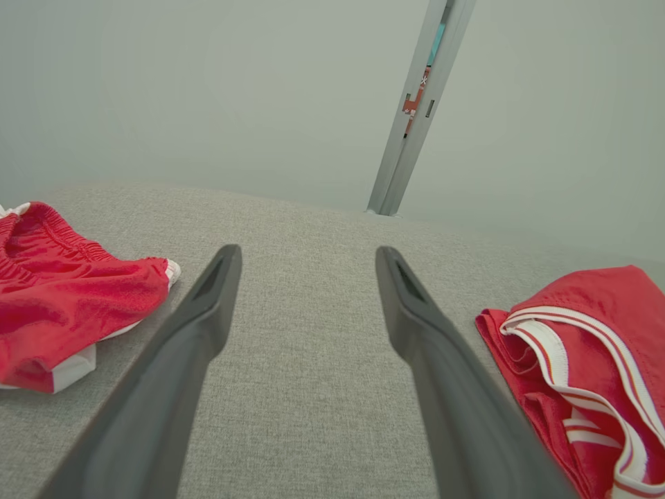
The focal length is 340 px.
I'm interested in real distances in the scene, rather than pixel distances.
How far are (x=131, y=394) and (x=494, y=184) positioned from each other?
86.5 centimetres

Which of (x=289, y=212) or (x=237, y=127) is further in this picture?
(x=237, y=127)

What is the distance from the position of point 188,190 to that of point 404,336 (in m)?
0.422

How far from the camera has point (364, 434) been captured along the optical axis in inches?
8.15

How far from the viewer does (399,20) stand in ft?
1.992

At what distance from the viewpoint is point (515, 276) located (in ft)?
1.337

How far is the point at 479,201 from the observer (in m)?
0.824

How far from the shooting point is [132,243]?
30.0 cm

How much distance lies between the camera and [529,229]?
0.877m

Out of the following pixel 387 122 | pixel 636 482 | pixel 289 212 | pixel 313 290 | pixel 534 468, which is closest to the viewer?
pixel 534 468

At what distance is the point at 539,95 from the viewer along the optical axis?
70.5cm

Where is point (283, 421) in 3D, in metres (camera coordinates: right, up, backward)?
(-0.029, -0.102, -0.200)

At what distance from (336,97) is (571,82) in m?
0.470

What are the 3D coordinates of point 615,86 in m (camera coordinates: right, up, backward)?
(0.574, 0.330, -0.709)

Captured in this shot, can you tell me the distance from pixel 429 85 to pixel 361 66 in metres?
0.143

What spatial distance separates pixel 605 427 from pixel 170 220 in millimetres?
391

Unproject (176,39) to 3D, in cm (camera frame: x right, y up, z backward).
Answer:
(-28.8, 39.0, -58.1)

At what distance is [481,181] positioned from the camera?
2.614ft

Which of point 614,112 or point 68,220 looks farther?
point 614,112

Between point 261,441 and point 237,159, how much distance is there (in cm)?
62.9

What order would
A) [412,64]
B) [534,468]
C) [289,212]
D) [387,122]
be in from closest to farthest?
[534,468], [289,212], [412,64], [387,122]

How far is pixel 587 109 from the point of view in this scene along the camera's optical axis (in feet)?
2.388

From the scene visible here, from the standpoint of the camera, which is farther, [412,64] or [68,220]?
[412,64]
